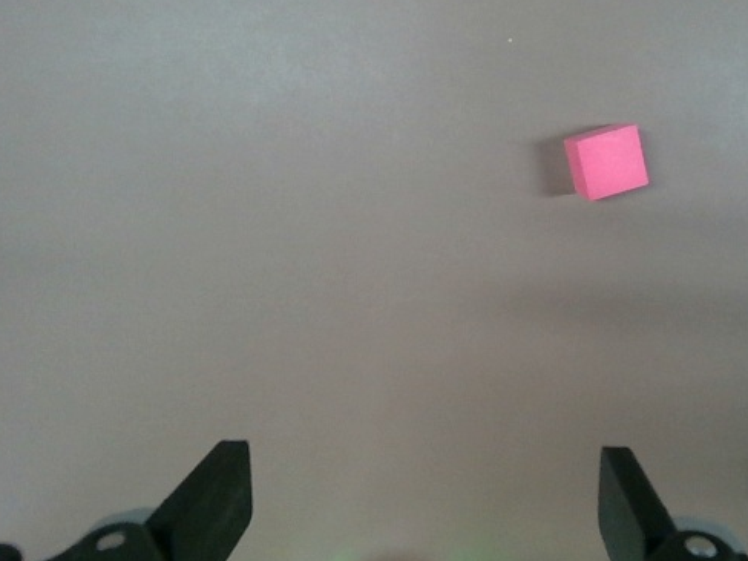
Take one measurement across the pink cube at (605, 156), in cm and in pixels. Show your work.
Physical size ≈ 6.3 cm
Edges: (599, 129), (615, 193)
Size in the image = √((615 - 599)² + (193 - 129)²) = 66 px
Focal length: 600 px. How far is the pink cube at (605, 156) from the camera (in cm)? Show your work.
Depth = focal length · physical size / size in the image = 600 · 6.3 / 66 = 57.3 cm
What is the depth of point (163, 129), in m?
0.605
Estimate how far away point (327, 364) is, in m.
0.667
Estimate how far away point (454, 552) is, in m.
0.727
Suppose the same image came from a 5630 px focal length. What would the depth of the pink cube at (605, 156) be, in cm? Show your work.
Depth = focal length · physical size / size in the image = 5630 · 6.3 / 66 = 537.4 cm
